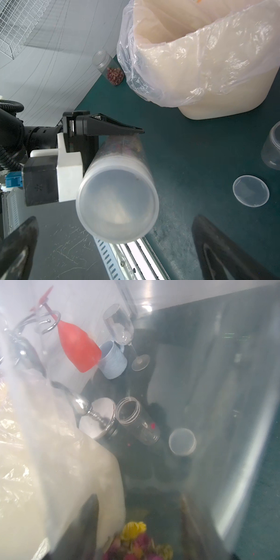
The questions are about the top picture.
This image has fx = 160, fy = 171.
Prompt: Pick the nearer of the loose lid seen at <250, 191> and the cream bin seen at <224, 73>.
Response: the cream bin

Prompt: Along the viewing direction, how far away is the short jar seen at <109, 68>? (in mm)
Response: ~562 mm

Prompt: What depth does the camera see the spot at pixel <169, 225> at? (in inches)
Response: ~15.5 in

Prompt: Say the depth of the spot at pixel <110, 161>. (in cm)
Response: ~10.1 cm

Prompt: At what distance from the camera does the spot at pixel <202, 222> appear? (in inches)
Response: ~3.9 in

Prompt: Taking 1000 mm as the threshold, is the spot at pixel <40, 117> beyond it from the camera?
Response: no

